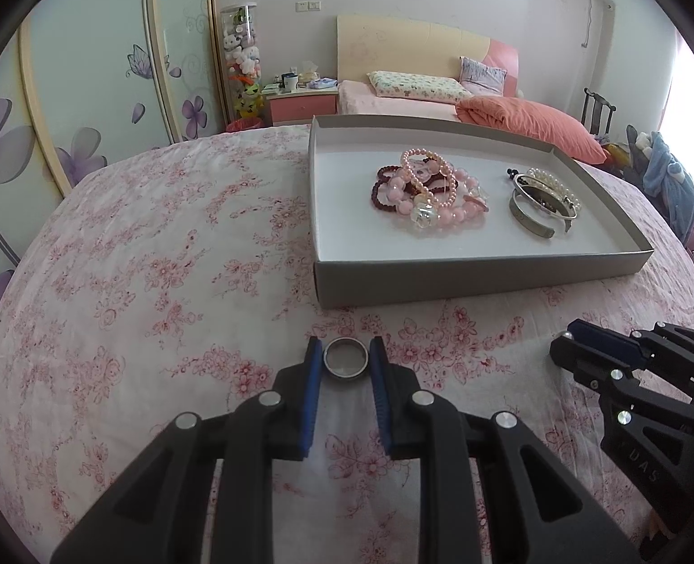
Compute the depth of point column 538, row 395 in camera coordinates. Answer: I'd estimate 11.1 centimeters.
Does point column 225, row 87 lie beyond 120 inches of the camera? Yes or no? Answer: no
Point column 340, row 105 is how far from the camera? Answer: The depth is 144.4 centimeters.
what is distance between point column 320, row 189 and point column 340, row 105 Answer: I get 159.2 centimeters.
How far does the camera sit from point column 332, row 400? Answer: I'd estimate 11.5 centimeters.
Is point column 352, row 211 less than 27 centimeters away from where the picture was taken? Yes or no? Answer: yes
